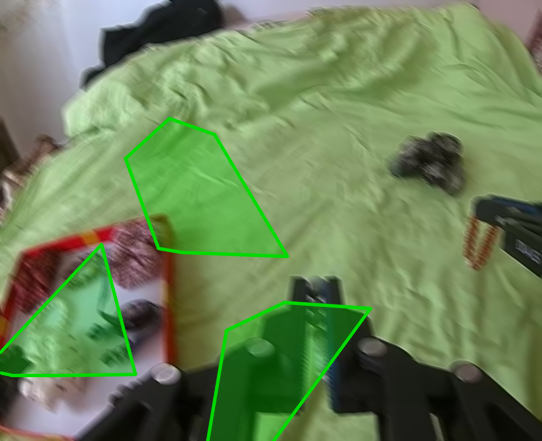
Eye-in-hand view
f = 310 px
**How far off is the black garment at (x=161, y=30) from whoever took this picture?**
approx. 61.4cm

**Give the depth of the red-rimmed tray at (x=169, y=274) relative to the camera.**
approx. 31.1cm

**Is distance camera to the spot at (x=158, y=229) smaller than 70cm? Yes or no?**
yes

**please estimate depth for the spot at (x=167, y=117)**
approx. 55.8cm

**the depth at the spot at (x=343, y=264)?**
approx. 29.3cm

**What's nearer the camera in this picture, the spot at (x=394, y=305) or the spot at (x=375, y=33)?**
the spot at (x=394, y=305)

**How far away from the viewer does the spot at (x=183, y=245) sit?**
approx. 36.4cm

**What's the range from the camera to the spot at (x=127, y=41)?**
approx. 61.6cm

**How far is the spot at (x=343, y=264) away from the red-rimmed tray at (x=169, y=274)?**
approx. 18.2cm

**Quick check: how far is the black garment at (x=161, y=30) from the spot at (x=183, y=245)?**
approx. 57.7cm

